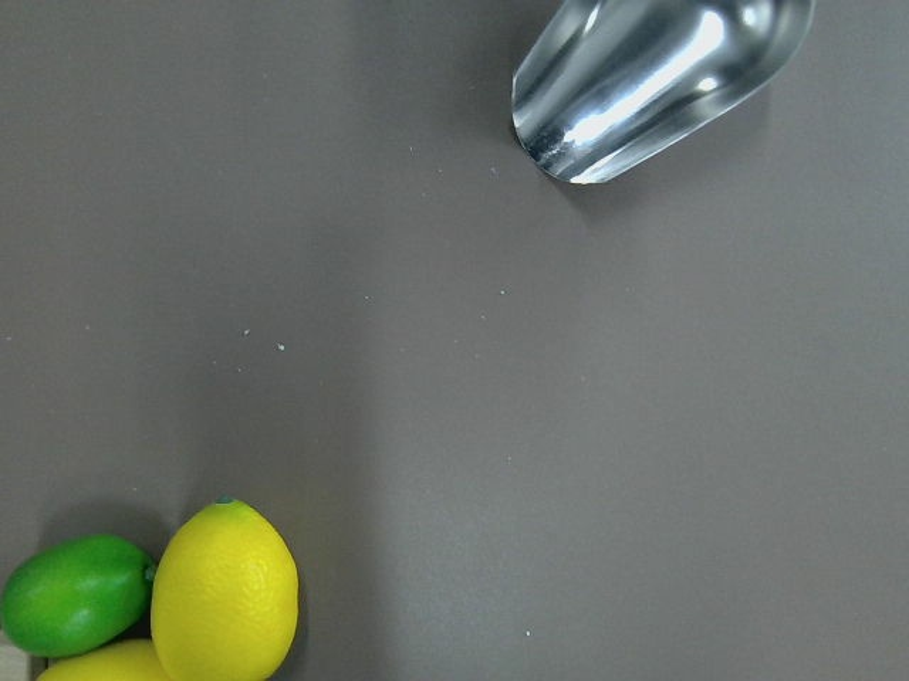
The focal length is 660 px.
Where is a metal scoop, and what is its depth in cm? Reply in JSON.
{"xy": [622, 77], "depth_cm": 31.3}
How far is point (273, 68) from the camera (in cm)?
33.5
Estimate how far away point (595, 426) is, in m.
0.343
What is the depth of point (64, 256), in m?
0.339
